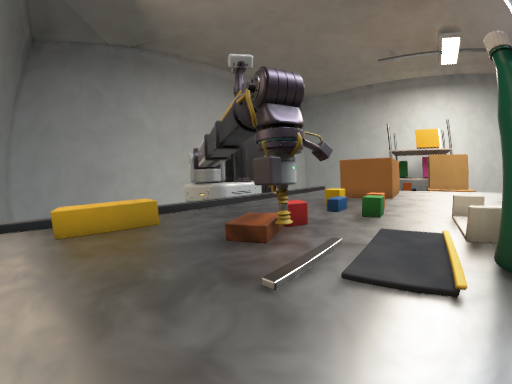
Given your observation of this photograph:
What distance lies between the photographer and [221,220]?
0.422m

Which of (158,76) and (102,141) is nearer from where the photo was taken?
(102,141)

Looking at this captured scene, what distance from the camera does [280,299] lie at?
0.430ft

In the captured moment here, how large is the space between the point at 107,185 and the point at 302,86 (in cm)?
313.9

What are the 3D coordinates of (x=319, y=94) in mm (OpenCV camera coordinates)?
(1831, -2811, 5351)

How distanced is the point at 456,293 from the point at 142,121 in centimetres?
354.7

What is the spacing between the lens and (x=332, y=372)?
0.062 metres

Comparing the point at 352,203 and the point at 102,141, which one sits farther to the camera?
the point at 102,141

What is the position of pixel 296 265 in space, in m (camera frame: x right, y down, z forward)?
(0.035, 0.063, 0.170)

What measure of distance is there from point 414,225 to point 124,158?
331.0 centimetres

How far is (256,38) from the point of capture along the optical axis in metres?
2.808

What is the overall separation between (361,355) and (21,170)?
3518 millimetres

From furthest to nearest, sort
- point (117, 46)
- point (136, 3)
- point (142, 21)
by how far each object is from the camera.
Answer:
point (117, 46)
point (142, 21)
point (136, 3)

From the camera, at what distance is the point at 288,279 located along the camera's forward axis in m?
0.153

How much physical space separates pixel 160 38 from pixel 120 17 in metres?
0.831

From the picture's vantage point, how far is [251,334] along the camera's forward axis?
0.096m

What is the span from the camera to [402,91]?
12.364 ft

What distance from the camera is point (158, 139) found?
303.5 cm

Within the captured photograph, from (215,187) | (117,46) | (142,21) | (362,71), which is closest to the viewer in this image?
(215,187)

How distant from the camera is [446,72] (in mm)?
2743

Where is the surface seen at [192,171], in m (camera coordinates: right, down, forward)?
(-0.313, -0.101, 0.989)

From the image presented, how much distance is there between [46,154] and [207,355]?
335.1 cm

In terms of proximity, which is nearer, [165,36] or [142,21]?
[142,21]
